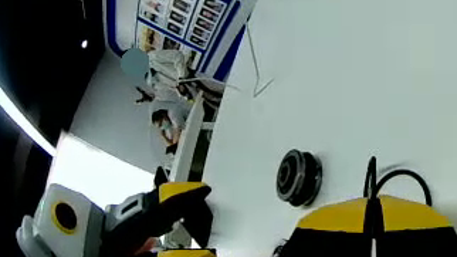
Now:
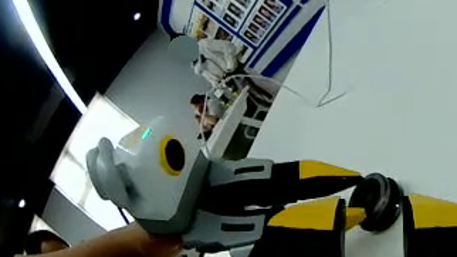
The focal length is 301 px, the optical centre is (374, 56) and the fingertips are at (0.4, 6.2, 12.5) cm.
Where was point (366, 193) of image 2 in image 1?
[286, 172]
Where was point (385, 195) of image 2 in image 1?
[301, 170]
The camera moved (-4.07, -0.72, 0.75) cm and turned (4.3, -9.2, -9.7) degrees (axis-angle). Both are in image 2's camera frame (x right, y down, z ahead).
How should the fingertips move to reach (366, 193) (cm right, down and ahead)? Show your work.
Match in image 1: (286, 172)
Lens distortion: too large to triangulate
Estimated depth ≈ 20.0 cm
Right of the camera ≈ -0.6 cm
Down from the camera ≈ 9.9 cm
Offset = (right, down, depth) - fingertips = (-0.6, 9.9, 20.0) - (0.4, 6.2, 12.5) = (-1.0, 3.7, 7.5) cm
Between the fingers? no
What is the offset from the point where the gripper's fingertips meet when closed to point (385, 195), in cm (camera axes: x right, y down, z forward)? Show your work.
Match in image 1: (301, 170)
Lens distortion: too large to triangulate
Estimated depth ≈ 19.0 cm
Right of the camera ≈ 0.7 cm
Down from the camera ≈ 9.5 cm
Offset = (right, down, depth) - fingertips = (0.7, 9.5, 19.0) - (0.4, 6.2, 12.5) = (0.3, 3.3, 6.5) cm
Between the fingers? no
